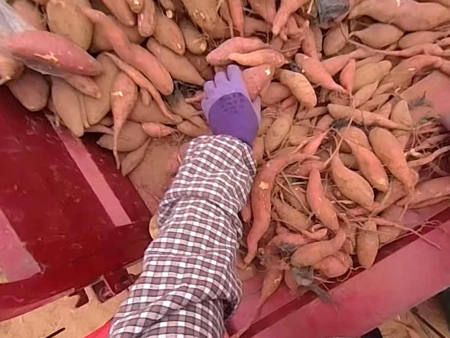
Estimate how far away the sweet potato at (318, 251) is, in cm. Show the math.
Edge pixels: (290, 263), (346, 235)
Actual size: about 10.4 cm
Size in pixels = sqrt((346 - 290)^2 + (263 - 235)^2) = 63 px
Focal length: about 300 px
Depth = focal length * actual size / size in pixels = 300 * 10.4 / 63 = 49.5 cm
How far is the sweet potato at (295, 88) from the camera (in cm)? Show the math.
Edge pixels: (279, 69), (315, 106)
Actual size: about 9.2 cm
Size in pixels = sqrt((315 - 279)^2 + (106 - 69)^2) = 52 px
Depth = focal length * actual size / size in pixels = 300 * 9.2 / 52 = 53.1 cm
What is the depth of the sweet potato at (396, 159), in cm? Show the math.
Edge pixels: (371, 128), (414, 187)
Actual size: about 11.4 cm
Size in pixels = sqrt((414 - 371)^2 + (187 - 128)^2) = 73 px
Depth = focal length * actual size / size in pixels = 300 * 11.4 / 73 = 46.8 cm
